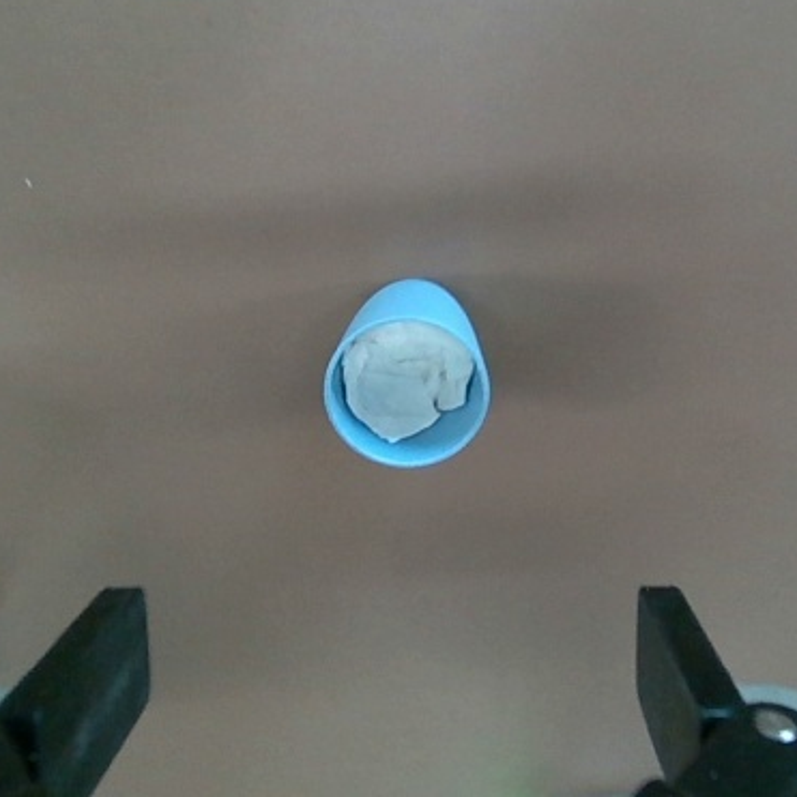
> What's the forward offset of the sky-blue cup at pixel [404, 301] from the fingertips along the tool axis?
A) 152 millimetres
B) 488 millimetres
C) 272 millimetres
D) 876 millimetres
C
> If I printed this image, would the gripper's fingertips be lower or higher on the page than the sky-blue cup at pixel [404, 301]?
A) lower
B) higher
A
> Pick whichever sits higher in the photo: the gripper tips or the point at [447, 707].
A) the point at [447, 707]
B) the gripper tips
B
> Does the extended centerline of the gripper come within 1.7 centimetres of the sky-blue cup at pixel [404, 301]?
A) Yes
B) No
B
